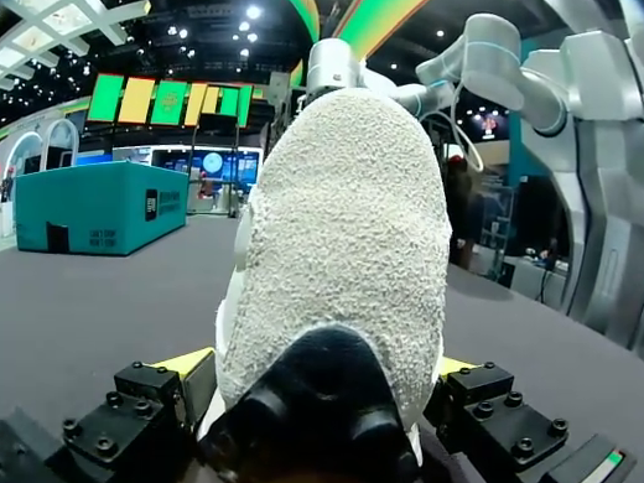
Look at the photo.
Could you estimate how far the point at (530, 121) is from the camera?
approx. 0.423 m
Which of the point at (259, 229) and the point at (136, 115) is at the greater distance from the camera?
the point at (136, 115)
I'd like to know the distance between the point at (136, 115) and the point at (533, 240).
approx. 6.784 m
What is the distance between the camera and the point at (468, 82)?
approx. 0.383 m
